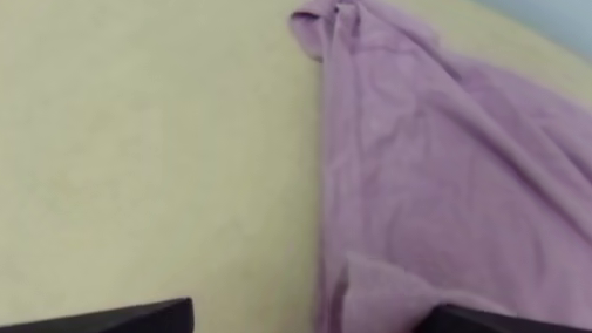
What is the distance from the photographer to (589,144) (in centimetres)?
26.6

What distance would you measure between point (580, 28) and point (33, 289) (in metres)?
0.482

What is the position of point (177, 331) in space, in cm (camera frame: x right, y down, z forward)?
(-3.0, 4.1, 9.3)

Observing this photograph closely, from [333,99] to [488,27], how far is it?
0.545 feet

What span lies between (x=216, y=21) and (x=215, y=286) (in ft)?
0.551

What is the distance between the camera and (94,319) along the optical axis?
68 millimetres

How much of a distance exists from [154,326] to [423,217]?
6.76 inches

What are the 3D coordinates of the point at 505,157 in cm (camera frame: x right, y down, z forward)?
(13.9, -0.8, 24.5)

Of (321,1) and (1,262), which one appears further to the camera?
(321,1)

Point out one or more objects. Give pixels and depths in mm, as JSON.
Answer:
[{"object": "shirt", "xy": [518, 188], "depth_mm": 237}]

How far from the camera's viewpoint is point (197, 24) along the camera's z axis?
0.249 meters

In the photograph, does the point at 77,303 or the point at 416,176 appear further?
the point at 416,176

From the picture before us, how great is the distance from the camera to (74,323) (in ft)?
0.210

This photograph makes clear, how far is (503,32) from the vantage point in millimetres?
298

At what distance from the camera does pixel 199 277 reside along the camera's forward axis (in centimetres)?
18.8

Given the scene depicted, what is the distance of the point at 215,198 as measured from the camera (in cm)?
20.5

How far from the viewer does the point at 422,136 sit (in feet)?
0.784

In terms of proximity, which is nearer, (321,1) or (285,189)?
(285,189)
